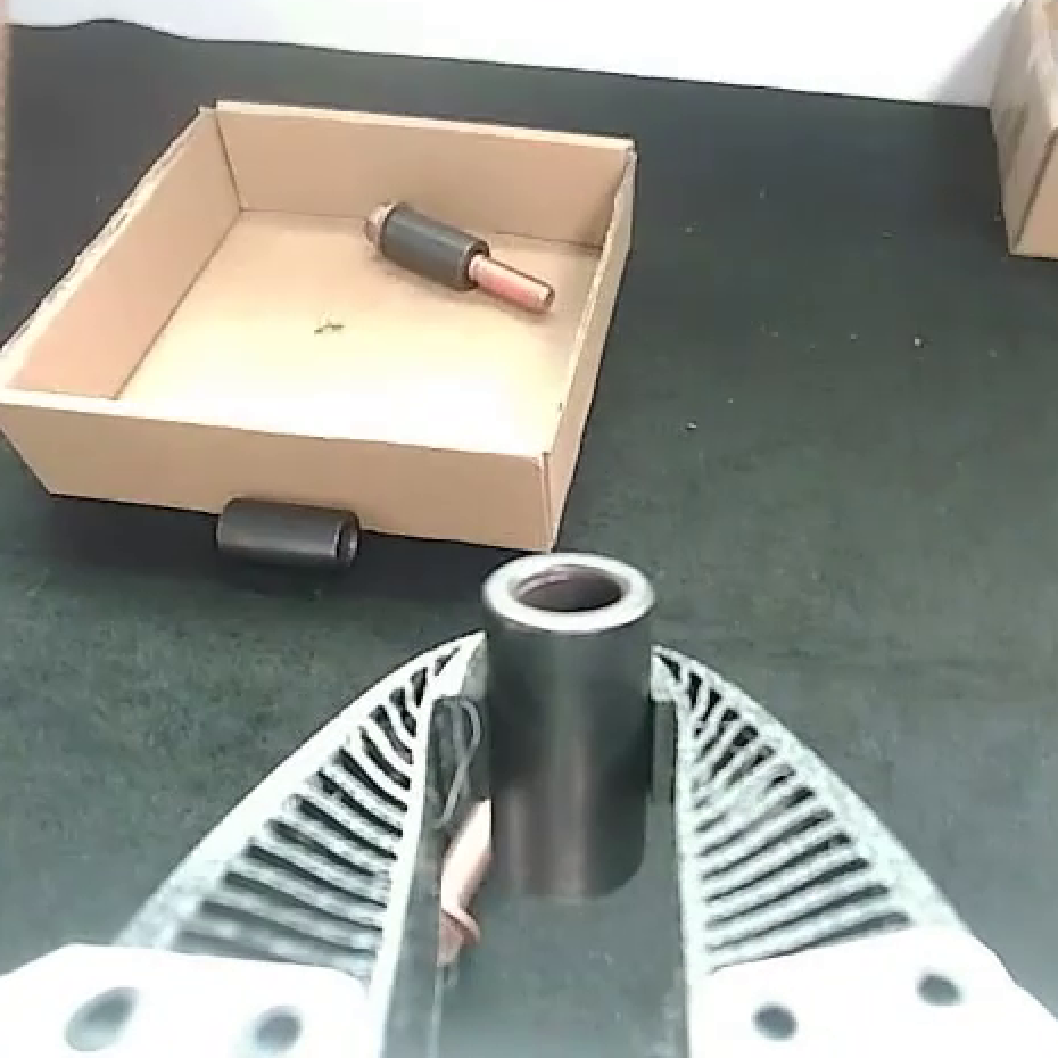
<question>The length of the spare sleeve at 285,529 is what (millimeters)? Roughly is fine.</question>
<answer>39mm</answer>
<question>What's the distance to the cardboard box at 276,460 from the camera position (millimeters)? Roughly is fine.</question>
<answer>284mm</answer>
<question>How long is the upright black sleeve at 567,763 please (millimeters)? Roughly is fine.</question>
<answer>41mm</answer>
